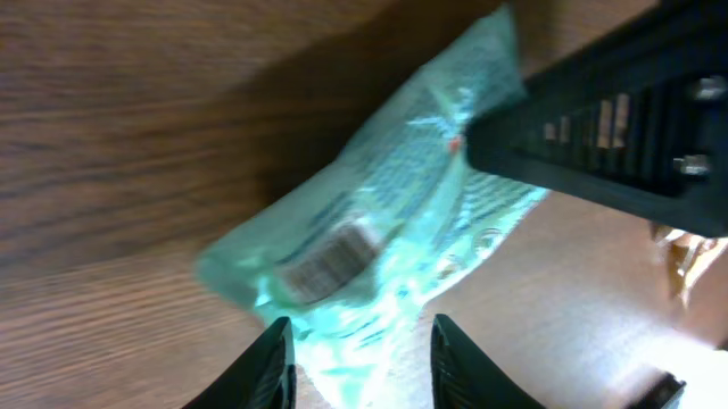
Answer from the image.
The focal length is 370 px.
<question>Is the gripper's aim off the small striped label by no more than 3 centimetres?
1: Yes
2: No</question>
<answer>1</answer>
